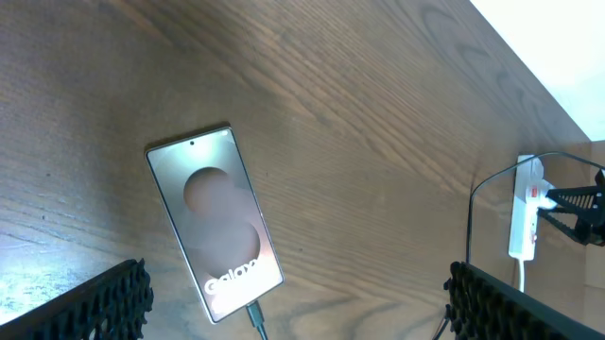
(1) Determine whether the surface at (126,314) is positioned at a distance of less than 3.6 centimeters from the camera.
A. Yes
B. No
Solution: B
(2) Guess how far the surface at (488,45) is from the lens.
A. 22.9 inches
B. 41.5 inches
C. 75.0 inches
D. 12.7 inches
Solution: A
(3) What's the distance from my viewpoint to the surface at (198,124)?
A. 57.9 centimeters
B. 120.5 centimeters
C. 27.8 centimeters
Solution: C
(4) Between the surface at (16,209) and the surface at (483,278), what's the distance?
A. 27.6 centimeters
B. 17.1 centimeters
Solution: A
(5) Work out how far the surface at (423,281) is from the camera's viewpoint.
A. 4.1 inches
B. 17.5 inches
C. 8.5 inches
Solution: B
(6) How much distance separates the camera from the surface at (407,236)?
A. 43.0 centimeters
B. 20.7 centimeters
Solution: A
